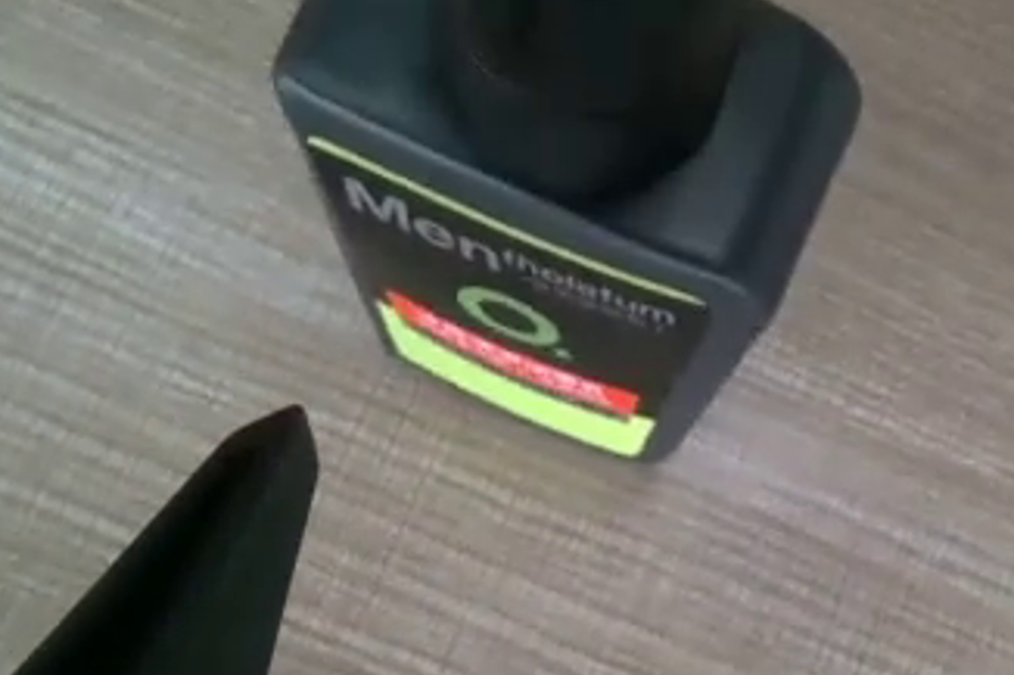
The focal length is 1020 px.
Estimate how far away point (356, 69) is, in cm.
11.5
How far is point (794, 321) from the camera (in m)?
0.222
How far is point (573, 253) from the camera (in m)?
0.128
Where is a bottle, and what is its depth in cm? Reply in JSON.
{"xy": [573, 116], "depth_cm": 10.5}
